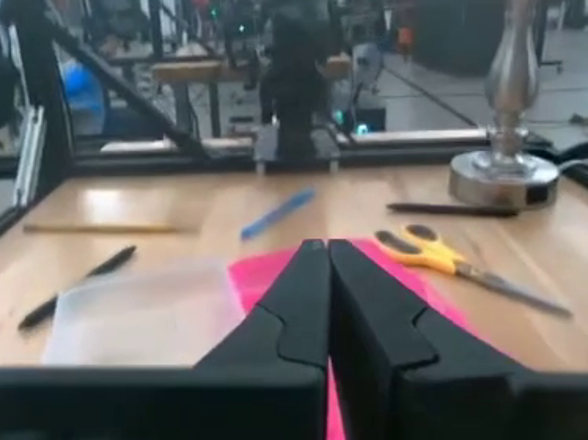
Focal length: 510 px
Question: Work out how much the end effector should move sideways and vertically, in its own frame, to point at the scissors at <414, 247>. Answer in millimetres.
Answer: The alignment correction needed for the scissors at <414, 247> in the tool frame is 124 millimetres to the right and 181 millimetres down.

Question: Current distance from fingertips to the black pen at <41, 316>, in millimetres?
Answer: That's about 383 millimetres.

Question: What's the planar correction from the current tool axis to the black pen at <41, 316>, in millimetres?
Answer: The gripper should go 205 millimetres to the left and 197 millimetres down.

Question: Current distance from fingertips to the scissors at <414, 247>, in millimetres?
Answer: That's about 412 millimetres.

